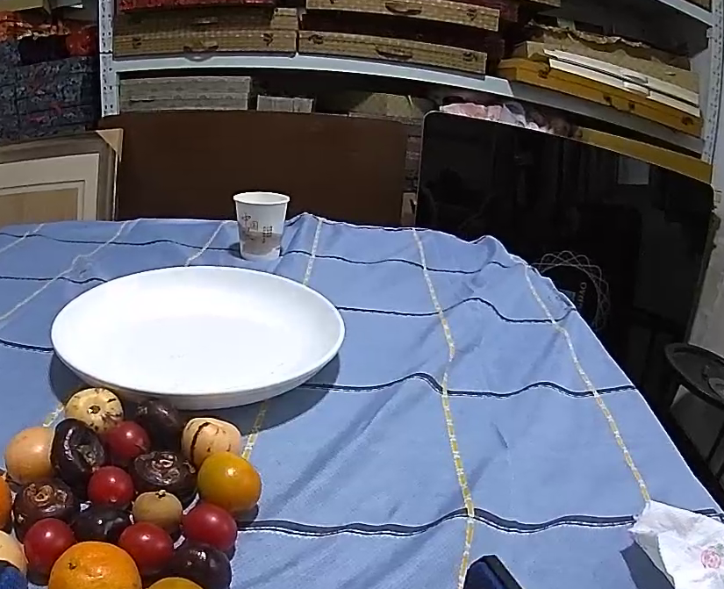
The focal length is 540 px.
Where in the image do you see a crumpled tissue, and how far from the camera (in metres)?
(692, 555), 0.270 metres

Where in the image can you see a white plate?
(197,335)

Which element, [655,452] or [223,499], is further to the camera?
[655,452]

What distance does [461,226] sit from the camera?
1.509 metres

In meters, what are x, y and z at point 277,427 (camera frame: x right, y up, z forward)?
(-0.061, -0.097, 0.382)

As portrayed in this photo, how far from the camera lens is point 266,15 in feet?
4.500

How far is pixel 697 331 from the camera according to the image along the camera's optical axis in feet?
5.325

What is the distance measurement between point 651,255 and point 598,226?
220mm

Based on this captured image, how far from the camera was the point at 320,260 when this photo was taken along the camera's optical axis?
733 millimetres

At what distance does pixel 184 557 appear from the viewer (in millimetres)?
228

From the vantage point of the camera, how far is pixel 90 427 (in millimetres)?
315

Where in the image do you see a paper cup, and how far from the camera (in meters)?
(261, 224), 0.692 meters

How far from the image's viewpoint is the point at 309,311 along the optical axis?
0.523 metres

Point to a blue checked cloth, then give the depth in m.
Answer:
[378,428], 0.389 m

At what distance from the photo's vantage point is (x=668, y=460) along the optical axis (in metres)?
0.386

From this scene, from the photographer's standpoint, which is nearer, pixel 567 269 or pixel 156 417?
pixel 156 417

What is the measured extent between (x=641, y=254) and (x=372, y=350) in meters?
1.360

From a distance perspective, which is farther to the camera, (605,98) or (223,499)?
(605,98)

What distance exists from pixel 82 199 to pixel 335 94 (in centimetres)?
80.6

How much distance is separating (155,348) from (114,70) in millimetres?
1316

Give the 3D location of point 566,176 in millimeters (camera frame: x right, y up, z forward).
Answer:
(591, 354, 1458)
